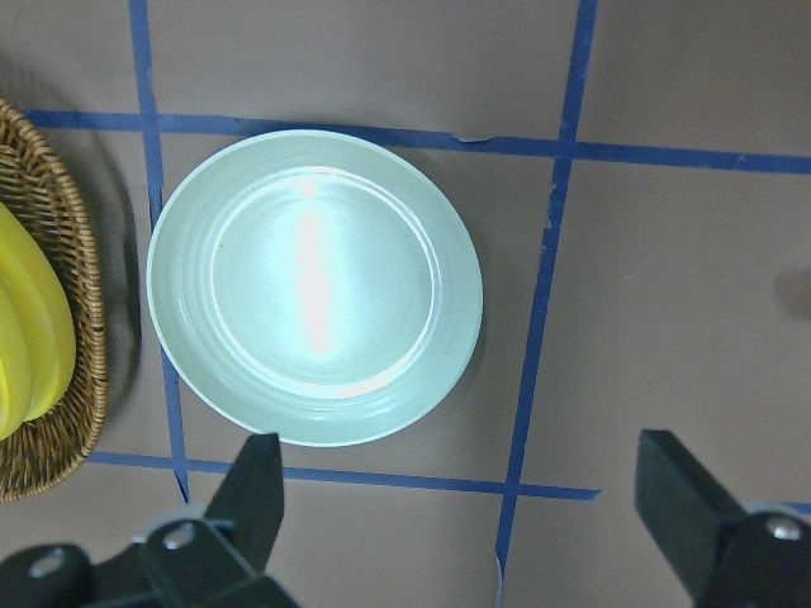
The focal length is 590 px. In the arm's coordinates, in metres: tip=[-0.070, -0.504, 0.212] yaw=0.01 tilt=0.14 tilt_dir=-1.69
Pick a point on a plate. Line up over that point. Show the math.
Plate: at (313, 278)
Going straight down, the gripper lands at: (448, 254)
Gap right in the picture ~ -0.082 m
Gap up in the picture ~ -0.016 m
Picture right, in the arm's axes = (cos(yaw), sin(yaw)) = (cos(0.01), sin(0.01)) = (1.000, 0.010)
Picture up, in the arm's axes = (-sin(yaw), cos(yaw)) = (-0.010, 1.000)
Move = gap right * picture right + gap up * picture up = -0.082 * (1.000, 0.010) + (-0.016) * (-0.010, 1.000) = (-0.082, -0.017) m
Target = tip + move = (-0.070, -0.504) + (-0.082, -0.017) = (-0.152, -0.521) m
Distance to move = sqrt((-0.082)**2 + (-0.017)**2) = 0.084 m
Lined up already (within 0.02 m)? 0.084 >= 0.02, so no
